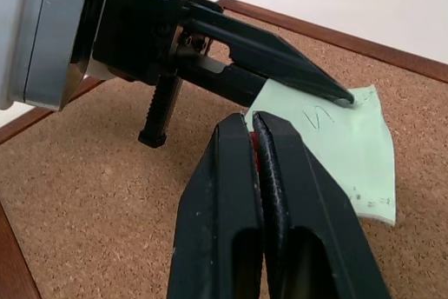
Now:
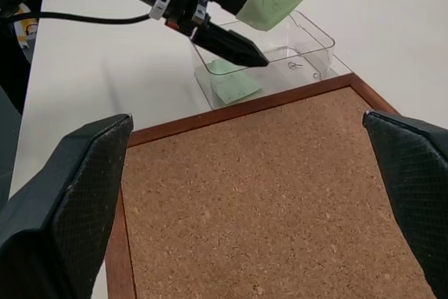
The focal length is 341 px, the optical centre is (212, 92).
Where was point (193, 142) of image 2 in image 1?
[74, 112]
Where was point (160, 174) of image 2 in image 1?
[42, 156]
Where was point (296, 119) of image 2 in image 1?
hidden
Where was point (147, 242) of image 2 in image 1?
[41, 230]
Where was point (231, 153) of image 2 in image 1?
[120, 105]
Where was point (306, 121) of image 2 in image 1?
hidden
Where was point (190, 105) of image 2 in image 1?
hidden
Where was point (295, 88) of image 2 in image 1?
hidden
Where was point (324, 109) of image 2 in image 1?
hidden
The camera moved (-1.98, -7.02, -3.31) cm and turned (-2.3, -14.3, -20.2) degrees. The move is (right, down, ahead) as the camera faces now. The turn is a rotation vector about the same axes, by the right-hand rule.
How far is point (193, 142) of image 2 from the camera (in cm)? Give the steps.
Same point in image 1: (74, 112)
Lens distortion: small
With the camera's turn undone = (74, 112) rotated by (2.3, 14.3, 20.2) degrees = (168, 66)
Shift in y = 66 - 142 = -76 px
Pixels from centre = 66 - 92 = -26 px
Depth = (focal length × move down - pixels from centre × move ahead) / shift = (341 × (-7.02) - (-26) × (-3.31)) / (-76) = (-2393.82 - 86.06) / (-76) = -2479.88 / (-76) = 32.6 cm
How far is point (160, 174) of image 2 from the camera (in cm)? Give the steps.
Same point in image 1: (42, 156)
Lens distortion: small
With the camera's turn undone = (42, 156) rotated by (2.3, 14.3, 20.2) degrees = (129, 94)
Shift in y = 94 - 174 = -80 px
Pixels from centre = 94 - 92 = 2 px
Depth = (focal length × move down - pixels from centre × move ahead) / shift = (341 × (-7.02) - 2 × (-3.31)) / (-80) = (-2393.82 - (-6.62)) / (-80) = -2387.2 / (-80) = 29.8 cm
